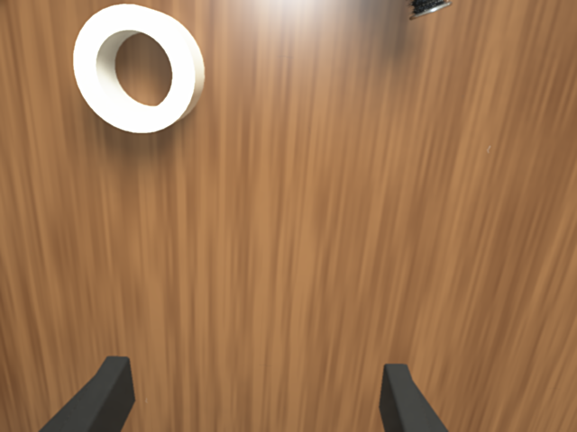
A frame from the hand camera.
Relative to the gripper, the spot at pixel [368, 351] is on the right.
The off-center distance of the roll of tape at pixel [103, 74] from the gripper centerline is 2.8 in left.
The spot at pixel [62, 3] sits 6.9 in from the gripper's fingertips.
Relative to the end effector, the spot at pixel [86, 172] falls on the left.
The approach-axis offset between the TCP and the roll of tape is 3.3 in.
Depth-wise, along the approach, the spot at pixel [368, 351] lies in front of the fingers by 3.8 in.
